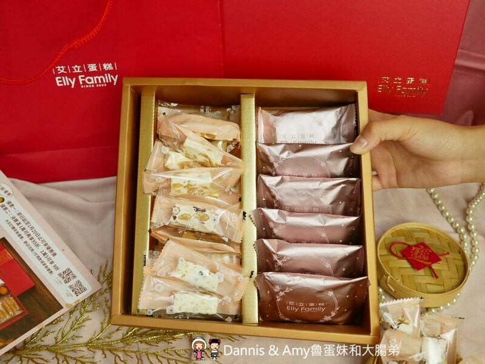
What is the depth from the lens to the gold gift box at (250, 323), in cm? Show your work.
Opposite edges: (115, 211), (374, 211)
Real span across the view: about 25.6 cm
Apparent span = 374 - 115 = 259 px
Focal length: about 530 px
Distance = focal length * real span / apparent span = 530 * 25.6 / 259 = 52.4 cm
